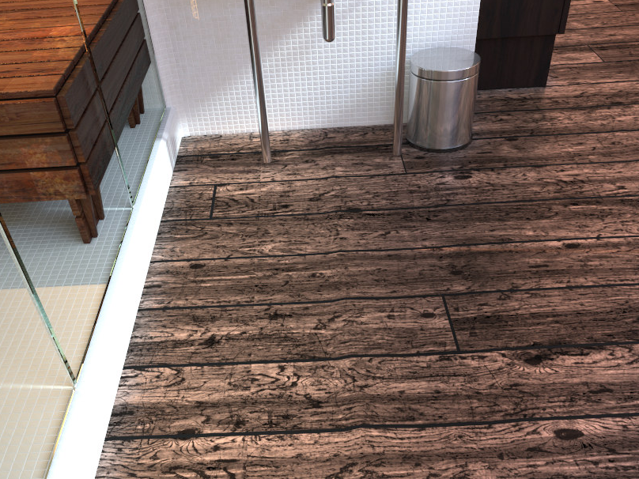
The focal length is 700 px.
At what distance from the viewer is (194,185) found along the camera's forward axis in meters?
2.24

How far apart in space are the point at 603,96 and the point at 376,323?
1544mm

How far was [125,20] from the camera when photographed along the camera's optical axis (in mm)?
1963

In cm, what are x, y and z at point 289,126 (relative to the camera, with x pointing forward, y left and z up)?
(254, 11, 40)

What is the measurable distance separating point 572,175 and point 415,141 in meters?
0.51

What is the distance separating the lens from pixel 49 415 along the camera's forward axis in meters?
1.18

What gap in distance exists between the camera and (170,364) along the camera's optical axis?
5.12ft

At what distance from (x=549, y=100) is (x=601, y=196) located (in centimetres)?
69

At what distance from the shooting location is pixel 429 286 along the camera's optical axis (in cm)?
176

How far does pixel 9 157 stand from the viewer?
3.66 ft

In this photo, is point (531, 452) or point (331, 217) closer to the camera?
point (531, 452)

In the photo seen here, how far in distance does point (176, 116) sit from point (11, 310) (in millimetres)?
1493

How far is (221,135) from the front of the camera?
2.53 metres

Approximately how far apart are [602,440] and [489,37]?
1.70 m

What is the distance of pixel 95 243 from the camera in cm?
151

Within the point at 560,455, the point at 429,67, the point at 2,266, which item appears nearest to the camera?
the point at 2,266

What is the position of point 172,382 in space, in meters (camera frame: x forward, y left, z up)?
(1.52, 0.32, -0.31)

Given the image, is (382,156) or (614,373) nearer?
(614,373)

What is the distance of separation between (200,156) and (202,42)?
0.37 m

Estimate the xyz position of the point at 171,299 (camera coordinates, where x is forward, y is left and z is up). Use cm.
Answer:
(175, 37, -15)

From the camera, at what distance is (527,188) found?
213 cm

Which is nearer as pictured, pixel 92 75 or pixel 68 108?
pixel 68 108

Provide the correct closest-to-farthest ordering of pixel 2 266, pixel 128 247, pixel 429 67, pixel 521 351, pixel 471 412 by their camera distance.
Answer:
1. pixel 2 266
2. pixel 471 412
3. pixel 521 351
4. pixel 128 247
5. pixel 429 67
